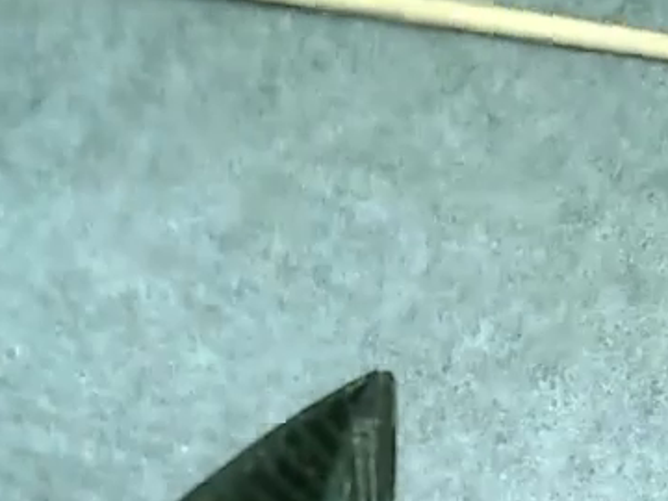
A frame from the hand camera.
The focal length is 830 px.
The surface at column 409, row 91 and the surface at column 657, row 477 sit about 121 mm from each other.
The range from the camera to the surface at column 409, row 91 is 192 mm.
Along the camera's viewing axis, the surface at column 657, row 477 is 214 mm out.
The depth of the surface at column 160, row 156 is 185 mm.
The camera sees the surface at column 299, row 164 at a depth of 189 mm.
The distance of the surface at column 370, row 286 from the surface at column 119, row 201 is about 57 mm.
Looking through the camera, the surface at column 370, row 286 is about 194 mm away.
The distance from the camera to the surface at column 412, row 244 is 194 mm.
